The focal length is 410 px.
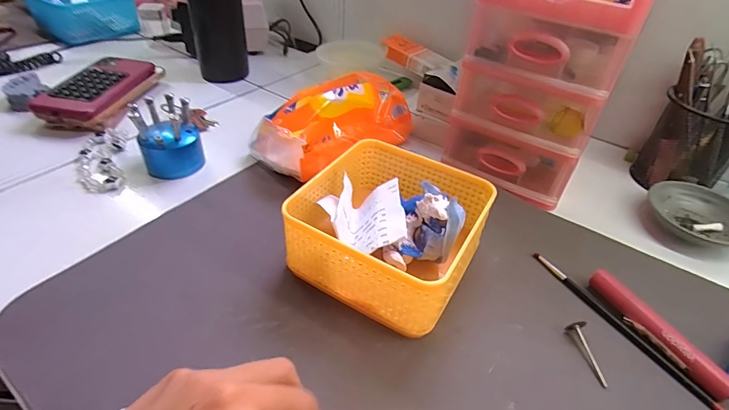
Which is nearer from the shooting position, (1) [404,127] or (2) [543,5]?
(2) [543,5]

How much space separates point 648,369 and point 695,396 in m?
0.028

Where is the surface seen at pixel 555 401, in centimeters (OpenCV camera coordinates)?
(12.3, 12.6, 26.3)

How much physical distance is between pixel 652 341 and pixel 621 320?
2.3 centimetres

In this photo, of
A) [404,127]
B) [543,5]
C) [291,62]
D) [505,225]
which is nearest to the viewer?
[543,5]

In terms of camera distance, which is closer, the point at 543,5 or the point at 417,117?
the point at 543,5

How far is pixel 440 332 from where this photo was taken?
29.4 centimetres

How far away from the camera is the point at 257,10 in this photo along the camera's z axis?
63.4cm

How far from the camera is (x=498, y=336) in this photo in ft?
0.972

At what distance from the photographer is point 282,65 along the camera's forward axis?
677 mm

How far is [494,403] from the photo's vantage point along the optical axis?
261 mm

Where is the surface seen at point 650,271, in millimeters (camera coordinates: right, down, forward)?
(248, 58, 354)

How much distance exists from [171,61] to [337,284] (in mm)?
583

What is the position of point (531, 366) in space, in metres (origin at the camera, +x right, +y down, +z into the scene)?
(0.115, 0.111, 0.281)

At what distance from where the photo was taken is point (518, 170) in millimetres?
415

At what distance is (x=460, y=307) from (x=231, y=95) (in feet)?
1.431

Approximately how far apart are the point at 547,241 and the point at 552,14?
19.3 cm

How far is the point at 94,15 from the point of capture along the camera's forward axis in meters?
0.677

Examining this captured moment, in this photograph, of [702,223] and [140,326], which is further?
[702,223]

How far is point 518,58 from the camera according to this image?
0.360m

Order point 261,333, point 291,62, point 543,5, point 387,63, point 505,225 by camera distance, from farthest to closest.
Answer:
point 291,62
point 387,63
point 505,225
point 543,5
point 261,333

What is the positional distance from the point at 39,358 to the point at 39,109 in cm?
30.9

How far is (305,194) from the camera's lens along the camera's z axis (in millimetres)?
316
